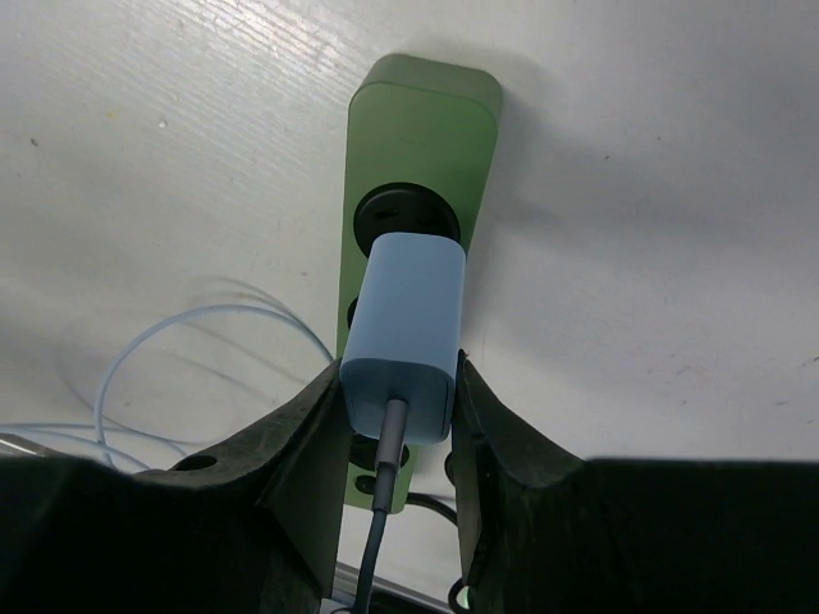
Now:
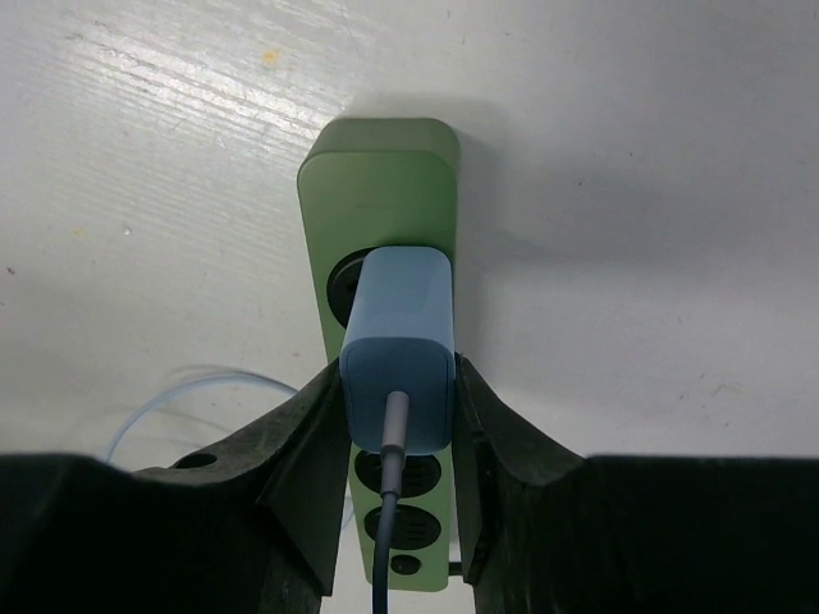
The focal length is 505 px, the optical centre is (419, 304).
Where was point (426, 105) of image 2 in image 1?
[482, 56]
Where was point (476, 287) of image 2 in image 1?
[489, 238]
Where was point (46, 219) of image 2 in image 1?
[82, 96]
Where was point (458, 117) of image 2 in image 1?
[509, 73]
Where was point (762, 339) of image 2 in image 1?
[732, 332]
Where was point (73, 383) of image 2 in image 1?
[78, 264]
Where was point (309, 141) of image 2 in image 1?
[362, 68]
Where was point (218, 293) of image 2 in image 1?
[241, 201]
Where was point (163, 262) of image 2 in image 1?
[192, 161]
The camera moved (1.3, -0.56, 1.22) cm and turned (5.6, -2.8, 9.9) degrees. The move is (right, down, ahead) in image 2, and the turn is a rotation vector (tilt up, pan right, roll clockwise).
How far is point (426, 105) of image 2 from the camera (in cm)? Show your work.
Match in image 1: (482, 56)
Lens distortion: small
Without the rotation = (482, 56) rotated by (-5.6, 2.8, -9.9) degrees = (466, 105)
Shift in x = 466 - 426 = 40 px
Pixels from centre = 466 - 419 = 47 px
Depth = (focal length * move right - pixels from centre * move ahead) / shift = (505 * 1.3 - 47 * 1.22) / 40 = (656.5 - 57.34) / 40 = 599.16 / 40 = 15.0 cm
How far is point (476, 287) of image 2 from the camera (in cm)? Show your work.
Match in image 1: (489, 238)
Lens distortion: small
Without the rotation = (489, 238) rotated by (-5.6, 2.8, -9.9) degrees = (505, 274)
Shift in x = 505 - 476 = 29 px
Pixels from centre = 505 - 419 = 86 px
Depth = (focal length * move right - pixels from centre * move ahead) / shift = (505 * 1.3 - 86 * 1.22) / 29 = (656.5 - 104.92) / 29 = 551.58 / 29 = 19.0 cm
